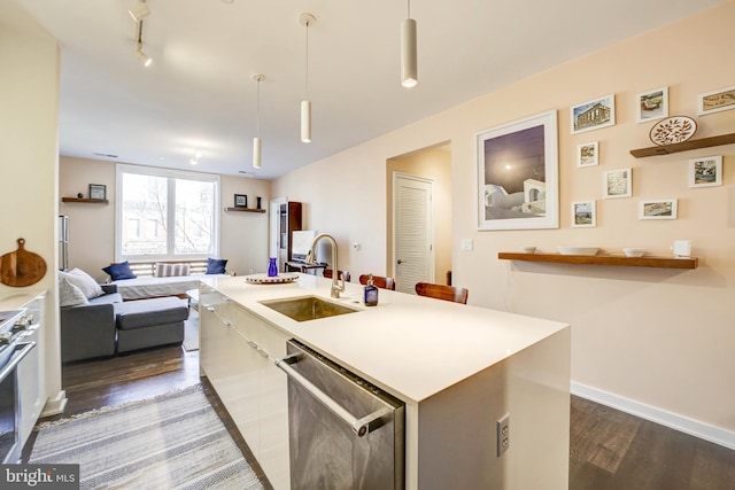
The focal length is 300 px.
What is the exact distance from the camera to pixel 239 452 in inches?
70.7

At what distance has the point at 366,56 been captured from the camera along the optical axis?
7.86 feet

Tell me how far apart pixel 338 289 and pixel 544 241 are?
1.86 meters

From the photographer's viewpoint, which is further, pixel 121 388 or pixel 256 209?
pixel 256 209

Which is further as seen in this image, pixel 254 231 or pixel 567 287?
pixel 254 231

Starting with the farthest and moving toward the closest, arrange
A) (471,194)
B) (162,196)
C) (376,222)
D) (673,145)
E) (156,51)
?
(162,196) → (376,222) → (471,194) → (156,51) → (673,145)

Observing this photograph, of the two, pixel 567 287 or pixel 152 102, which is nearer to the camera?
pixel 567 287

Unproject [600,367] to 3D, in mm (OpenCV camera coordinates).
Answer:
(1781, 941, 2334)

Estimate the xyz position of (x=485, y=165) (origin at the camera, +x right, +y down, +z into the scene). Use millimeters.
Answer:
(1159, -780, 3000)

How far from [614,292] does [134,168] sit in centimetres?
766

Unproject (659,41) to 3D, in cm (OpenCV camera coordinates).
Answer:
(196, -136, 204)

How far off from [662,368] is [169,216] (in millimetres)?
7688

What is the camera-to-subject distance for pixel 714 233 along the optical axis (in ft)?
6.12

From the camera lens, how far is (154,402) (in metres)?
2.33

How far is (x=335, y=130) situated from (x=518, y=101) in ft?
7.12

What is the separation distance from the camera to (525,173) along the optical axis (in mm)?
2719

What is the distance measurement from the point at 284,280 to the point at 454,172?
2.09m

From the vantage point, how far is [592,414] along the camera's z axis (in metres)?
2.17

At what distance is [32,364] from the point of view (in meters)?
1.82

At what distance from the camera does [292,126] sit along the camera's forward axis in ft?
12.8

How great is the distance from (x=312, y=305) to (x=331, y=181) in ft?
11.6

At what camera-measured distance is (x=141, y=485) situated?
155 centimetres

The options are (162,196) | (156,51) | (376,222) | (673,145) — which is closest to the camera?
(673,145)
